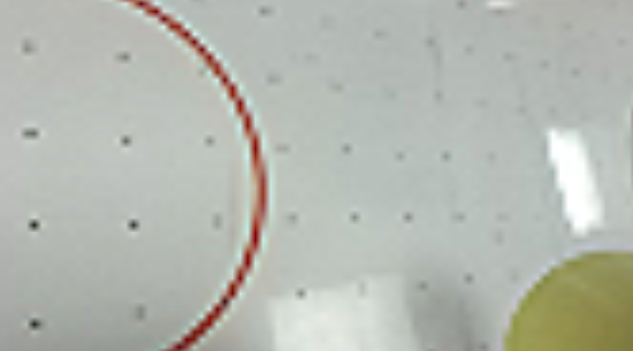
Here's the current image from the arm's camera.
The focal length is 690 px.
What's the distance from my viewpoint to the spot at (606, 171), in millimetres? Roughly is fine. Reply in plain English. 330 mm or so.
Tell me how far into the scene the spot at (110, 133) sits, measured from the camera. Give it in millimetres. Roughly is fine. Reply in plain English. The camera is 208 mm from the spot at (110, 133).
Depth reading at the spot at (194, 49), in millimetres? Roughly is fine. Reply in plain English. I'd estimate 229 mm.
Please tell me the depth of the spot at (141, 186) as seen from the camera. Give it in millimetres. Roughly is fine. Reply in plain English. I'd say 207 mm.
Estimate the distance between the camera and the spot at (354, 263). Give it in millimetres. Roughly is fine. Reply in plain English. About 236 mm from the camera.
